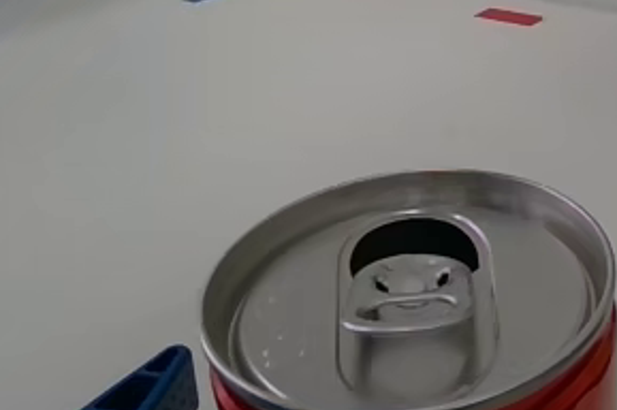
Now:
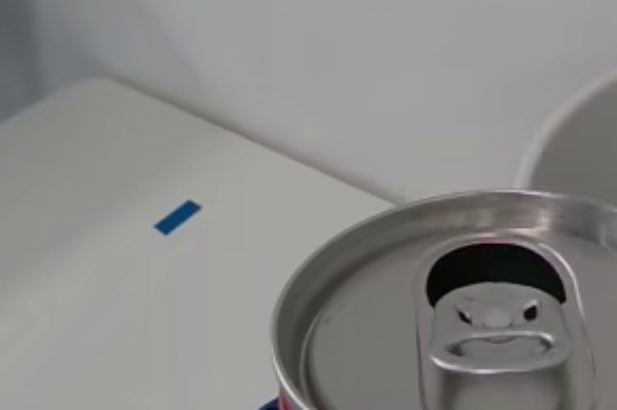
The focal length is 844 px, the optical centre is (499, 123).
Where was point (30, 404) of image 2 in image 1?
[30, 86]
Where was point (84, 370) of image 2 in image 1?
[93, 68]
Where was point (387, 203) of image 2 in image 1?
out of view
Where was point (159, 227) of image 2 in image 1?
[189, 0]
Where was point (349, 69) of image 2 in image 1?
out of view
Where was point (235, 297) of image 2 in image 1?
[267, 31]
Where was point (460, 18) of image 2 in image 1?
out of view
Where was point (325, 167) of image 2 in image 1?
out of view
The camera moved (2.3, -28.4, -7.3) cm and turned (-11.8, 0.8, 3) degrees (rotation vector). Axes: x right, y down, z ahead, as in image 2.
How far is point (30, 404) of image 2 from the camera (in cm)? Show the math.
Match in image 1: (30, 86)
Lens distortion: too large to triangulate
Estimated depth ≈ 53.2 cm
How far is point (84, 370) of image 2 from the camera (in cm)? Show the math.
Match in image 1: (93, 68)
Lens distortion: small
With the camera's turn undone = (93, 68) rotated by (11.8, -0.8, -3) degrees = (58, -89)
Parallax in y = -89 - 370 = -459 px
Pixels from centre = -89 - 123 = -212 px
Depth = (focal length * move down - pixels from centre * move ahead) / parallax = (844 * (-28.4) - (-212) * (-7.3)) / (-459) = (-23969.6 - 1547.6) / (-459) = -25517.2 / (-459) = 55.6 cm
